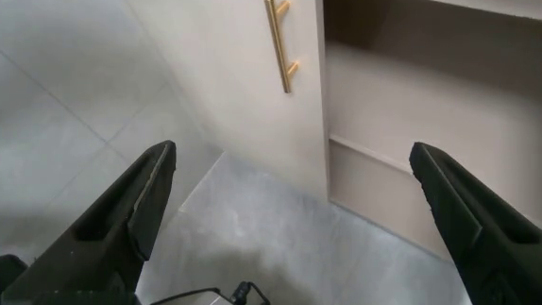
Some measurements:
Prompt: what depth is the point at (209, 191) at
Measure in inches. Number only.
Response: 40.1

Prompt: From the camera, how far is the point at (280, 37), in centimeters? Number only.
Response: 36.7

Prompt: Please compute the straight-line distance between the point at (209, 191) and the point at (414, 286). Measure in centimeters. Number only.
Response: 65.1

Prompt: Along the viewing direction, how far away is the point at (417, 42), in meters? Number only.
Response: 0.639

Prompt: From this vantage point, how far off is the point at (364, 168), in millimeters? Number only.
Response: 812

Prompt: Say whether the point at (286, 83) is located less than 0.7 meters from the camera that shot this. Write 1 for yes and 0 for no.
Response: 1

